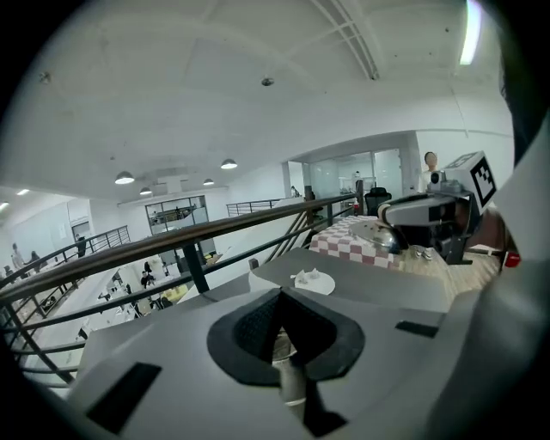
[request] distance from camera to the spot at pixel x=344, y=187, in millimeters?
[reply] 4461
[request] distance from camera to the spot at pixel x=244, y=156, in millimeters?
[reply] 4678
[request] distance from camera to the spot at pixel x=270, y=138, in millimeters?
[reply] 3664
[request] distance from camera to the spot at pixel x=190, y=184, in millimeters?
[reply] 5376
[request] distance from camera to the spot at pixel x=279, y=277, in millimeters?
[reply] 569
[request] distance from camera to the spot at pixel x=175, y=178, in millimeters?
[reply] 4667
